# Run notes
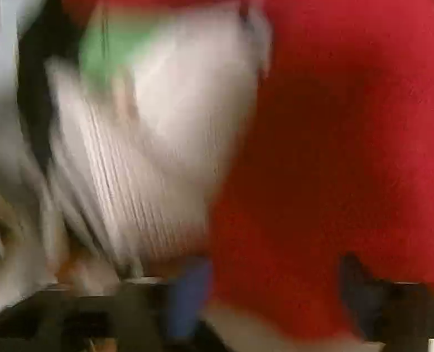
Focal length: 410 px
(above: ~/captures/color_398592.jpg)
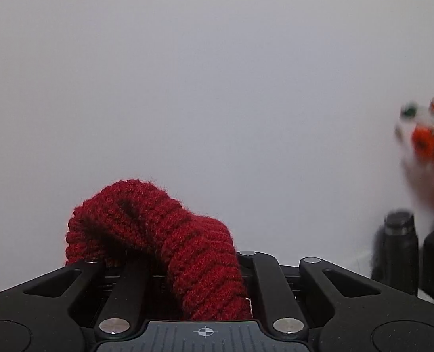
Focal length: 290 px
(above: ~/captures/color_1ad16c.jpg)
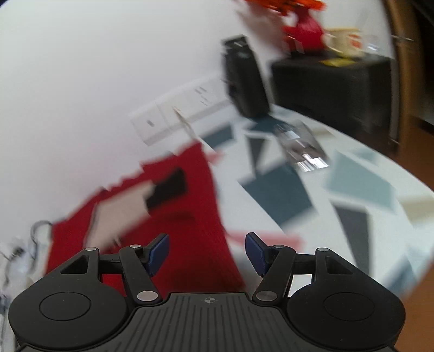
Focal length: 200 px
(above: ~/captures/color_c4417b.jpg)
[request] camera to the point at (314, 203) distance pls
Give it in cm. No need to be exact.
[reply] 28
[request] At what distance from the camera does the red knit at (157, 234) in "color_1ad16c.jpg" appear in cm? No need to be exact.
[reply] 8
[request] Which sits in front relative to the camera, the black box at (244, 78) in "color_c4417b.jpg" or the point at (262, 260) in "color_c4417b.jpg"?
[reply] point at (262, 260) in "color_c4417b.jpg"
